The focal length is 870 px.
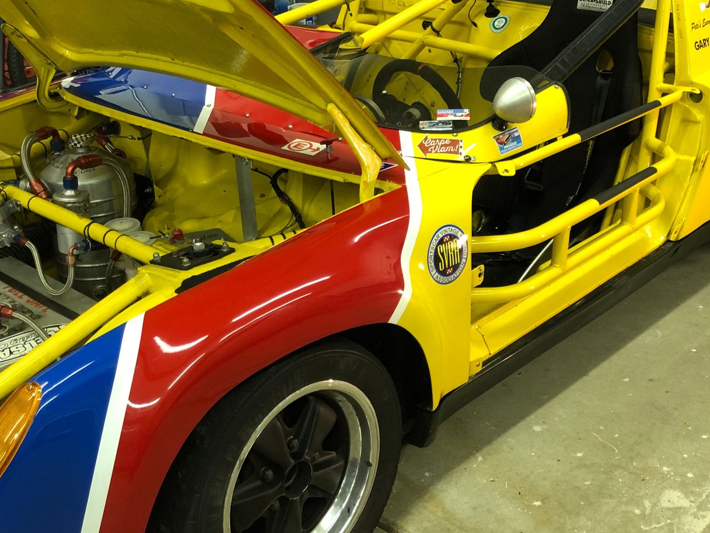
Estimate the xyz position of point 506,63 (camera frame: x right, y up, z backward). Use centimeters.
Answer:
(49, 65, -281)

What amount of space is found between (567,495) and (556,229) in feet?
2.42

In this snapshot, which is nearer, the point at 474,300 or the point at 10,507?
the point at 10,507

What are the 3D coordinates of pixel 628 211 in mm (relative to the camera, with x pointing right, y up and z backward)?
(870, 175, -2747)

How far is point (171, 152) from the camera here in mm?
2655

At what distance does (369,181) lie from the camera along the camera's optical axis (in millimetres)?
1936

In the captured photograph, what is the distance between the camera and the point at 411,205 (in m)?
1.96

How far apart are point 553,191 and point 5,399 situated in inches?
64.1

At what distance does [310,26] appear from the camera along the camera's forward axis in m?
3.02

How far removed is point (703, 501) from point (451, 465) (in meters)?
0.70

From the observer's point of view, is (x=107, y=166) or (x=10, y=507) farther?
(x=107, y=166)

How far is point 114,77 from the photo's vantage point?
2.57 m

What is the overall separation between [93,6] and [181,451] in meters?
1.04

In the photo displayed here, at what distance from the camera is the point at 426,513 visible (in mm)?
2330

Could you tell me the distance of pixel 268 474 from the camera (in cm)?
192

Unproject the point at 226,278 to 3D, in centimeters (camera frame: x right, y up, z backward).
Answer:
(-25, -2, -174)

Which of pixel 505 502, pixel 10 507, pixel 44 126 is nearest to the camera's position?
pixel 10 507

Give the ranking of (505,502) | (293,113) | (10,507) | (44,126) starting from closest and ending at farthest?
(10,507) → (293,113) → (505,502) → (44,126)

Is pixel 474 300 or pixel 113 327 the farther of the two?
pixel 474 300

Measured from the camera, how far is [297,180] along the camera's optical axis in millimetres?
2354

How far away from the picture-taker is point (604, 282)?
2.69m

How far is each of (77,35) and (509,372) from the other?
1444mm

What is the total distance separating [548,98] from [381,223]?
647mm
